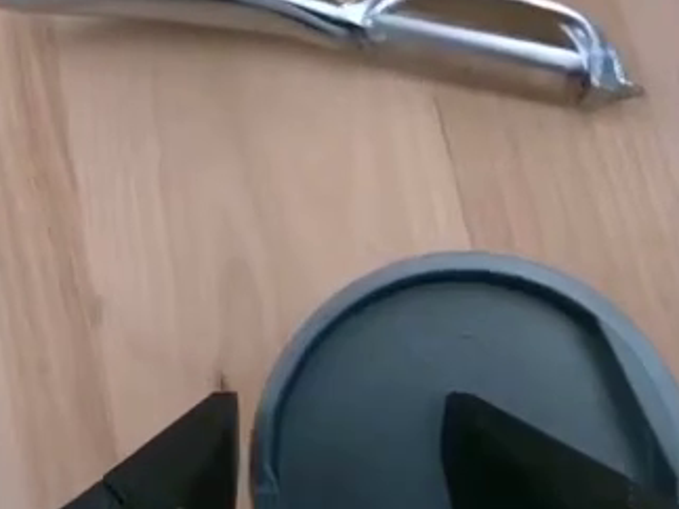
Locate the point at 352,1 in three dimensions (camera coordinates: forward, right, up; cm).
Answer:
(16.2, 0.2, 5.8)

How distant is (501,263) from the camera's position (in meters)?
0.106

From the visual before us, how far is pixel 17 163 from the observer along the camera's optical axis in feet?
0.583

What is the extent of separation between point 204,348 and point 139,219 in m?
0.037

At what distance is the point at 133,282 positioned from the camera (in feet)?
0.552

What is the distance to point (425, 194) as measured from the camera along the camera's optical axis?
16.5cm

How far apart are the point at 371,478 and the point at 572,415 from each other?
0.032 meters

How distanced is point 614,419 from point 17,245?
0.146m

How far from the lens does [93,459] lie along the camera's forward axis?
16.1 cm

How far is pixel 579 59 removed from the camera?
6.17 inches

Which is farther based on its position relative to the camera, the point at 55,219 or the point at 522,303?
the point at 55,219

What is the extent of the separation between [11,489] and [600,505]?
14.7 centimetres

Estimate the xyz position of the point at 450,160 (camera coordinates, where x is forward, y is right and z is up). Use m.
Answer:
(0.166, 0.026, 0.022)

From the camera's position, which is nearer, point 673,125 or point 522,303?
point 522,303

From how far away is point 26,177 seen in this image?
177 mm

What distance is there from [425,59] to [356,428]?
0.096 metres

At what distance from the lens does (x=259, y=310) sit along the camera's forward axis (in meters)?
0.164

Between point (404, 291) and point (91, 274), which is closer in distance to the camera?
point (404, 291)

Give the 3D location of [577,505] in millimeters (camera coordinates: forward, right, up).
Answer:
(67, 23, -25)

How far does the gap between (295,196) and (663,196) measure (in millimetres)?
83

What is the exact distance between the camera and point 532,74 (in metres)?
0.162
